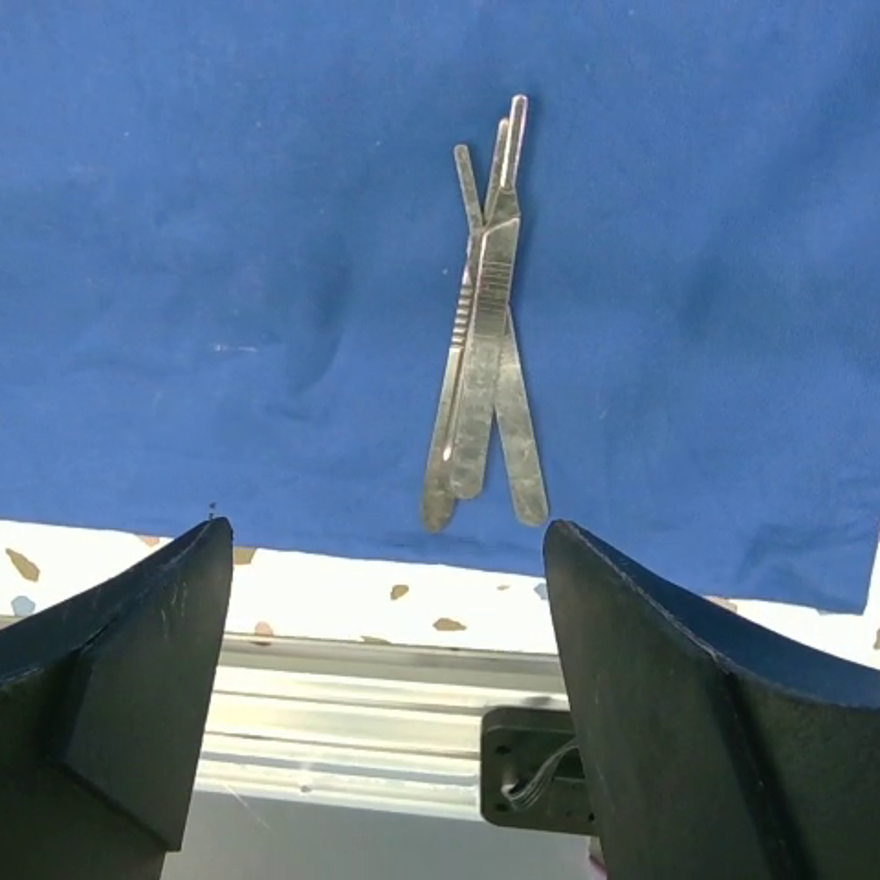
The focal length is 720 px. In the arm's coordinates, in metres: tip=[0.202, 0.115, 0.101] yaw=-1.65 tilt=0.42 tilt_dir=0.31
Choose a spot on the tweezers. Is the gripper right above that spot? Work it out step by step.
Tweezers: pixel (483, 385)
Spot straight below the gripper: (436, 378)
Error right in the picture ~ 0.015 m
Error up in the picture ~ -0.001 m
Picture right, in the arm's axes = (cos(yaw), sin(yaw)) = (cos(-1.65), sin(-1.65)) = (-0.079, -0.997)
Picture up, in the arm's axes = (-sin(yaw), cos(yaw)) = (0.997, -0.079)
Move = error right * picture right + error up * picture up = 0.015 * (-0.079, -0.997) + (-0.001) * (0.997, -0.079) = (-0.002, -0.015) m
Target = tip + move = (0.202, 0.115) + (-0.002, -0.015) = (0.200, 0.100) m
Length of the move = sqrt((-0.002)**2 + (-0.015)**2) = 0.015 m
Lined up (within 0.02 m)? 0.015 < 0.02, so yes
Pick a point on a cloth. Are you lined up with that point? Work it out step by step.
Cloth: pixel (129, 255)
Spot straight below the gripper: (436, 378)
Error right in the picture ~ -0.094 m
Error up in the picture ~ 0.036 m
Picture right, in the arm's axes = (cos(yaw), sin(yaw)) = (cos(-1.65), sin(-1.65)) = (-0.079, -0.997)
Picture up, in the arm's axes = (-sin(yaw), cos(yaw)) = (0.997, -0.079)
Move = error right * picture right + error up * picture up = -0.094 * (-0.079, -0.997) + 0.036 * (0.997, -0.079) = (0.043, 0.091) m
Target = tip + move = (0.202, 0.115) + (0.043, 0.091) = (0.245, 0.206) m
Length of the move = sqrt(0.043**2 + 0.091**2) = 0.101 m
Lined up (within 0.02 m)? 0.101 >= 0.02, so no
